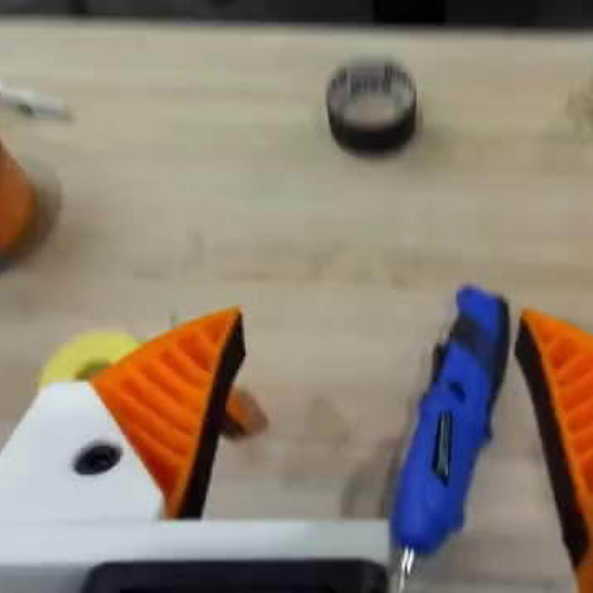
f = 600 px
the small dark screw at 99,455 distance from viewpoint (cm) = 11.8
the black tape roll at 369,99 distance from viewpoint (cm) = 55.6
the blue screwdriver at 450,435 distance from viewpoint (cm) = 42.0
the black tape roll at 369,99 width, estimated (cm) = 8.1
